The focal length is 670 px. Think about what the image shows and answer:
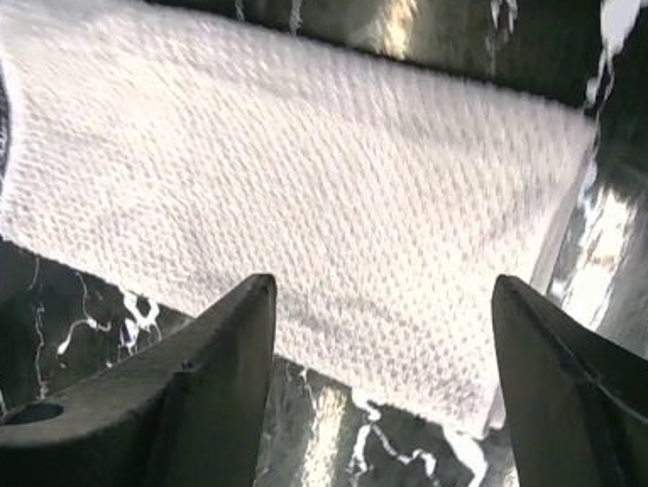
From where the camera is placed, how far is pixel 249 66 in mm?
252

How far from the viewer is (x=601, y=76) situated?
200 mm

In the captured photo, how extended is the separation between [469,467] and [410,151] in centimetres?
14.0

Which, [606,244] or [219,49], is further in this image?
[219,49]

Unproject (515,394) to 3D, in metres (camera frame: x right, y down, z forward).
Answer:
(0.037, 0.029, 0.126)

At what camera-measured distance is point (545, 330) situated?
0.105 m

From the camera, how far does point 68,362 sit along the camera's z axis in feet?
1.260

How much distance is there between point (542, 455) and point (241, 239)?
0.184m

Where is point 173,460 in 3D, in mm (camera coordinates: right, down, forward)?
(-18, 26, 84)

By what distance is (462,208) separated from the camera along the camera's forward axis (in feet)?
0.725

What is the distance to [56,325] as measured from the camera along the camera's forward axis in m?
0.377

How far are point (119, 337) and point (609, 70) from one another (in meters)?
0.270

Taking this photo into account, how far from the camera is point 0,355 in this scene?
1.349 ft

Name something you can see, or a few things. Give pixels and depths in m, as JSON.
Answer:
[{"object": "towel", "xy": [283, 196], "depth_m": 0.258}]

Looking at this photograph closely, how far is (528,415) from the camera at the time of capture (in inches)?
4.49

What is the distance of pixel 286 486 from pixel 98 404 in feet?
0.897

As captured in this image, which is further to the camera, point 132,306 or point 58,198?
point 132,306

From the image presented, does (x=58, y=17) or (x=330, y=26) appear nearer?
(x=330, y=26)
